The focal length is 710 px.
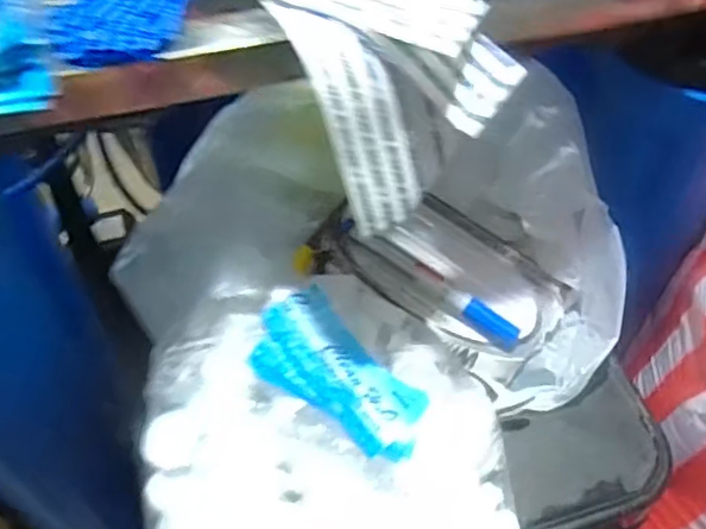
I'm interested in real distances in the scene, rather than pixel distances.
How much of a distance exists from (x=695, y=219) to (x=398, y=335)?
24.1cm

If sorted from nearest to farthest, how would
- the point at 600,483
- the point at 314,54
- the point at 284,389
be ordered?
the point at 314,54, the point at 284,389, the point at 600,483

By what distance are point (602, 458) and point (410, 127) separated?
0.833 feet

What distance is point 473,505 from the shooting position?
407 millimetres

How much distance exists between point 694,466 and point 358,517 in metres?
0.24

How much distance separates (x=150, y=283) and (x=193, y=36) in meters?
0.22

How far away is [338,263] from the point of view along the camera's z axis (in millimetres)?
497

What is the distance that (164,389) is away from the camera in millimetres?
420

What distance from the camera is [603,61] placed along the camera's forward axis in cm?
45.4

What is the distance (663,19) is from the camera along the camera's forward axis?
0.38 m

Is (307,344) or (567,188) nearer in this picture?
(307,344)

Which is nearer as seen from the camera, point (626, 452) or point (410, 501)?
point (410, 501)

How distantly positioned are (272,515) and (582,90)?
337 millimetres

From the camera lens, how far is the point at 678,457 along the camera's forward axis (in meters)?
0.49

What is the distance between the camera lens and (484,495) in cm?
41.2

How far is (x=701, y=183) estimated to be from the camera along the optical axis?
48.5cm

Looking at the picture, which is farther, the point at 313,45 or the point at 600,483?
the point at 600,483

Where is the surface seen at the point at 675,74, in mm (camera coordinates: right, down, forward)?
(185, -109, 405)

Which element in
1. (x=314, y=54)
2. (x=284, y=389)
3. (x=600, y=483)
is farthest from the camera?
(x=600, y=483)

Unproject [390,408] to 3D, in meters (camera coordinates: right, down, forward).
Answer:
(0.021, 0.082, 0.404)

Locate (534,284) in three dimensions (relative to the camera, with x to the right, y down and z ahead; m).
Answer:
(0.127, 0.014, 0.497)

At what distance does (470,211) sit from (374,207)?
19.1 centimetres

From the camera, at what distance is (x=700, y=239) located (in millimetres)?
510
